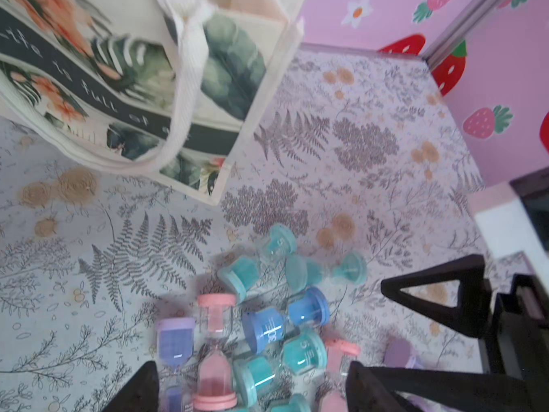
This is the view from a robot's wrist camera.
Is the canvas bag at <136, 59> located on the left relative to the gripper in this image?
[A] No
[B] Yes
[B]
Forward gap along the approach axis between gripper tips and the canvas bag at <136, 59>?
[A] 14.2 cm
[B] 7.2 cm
[A]
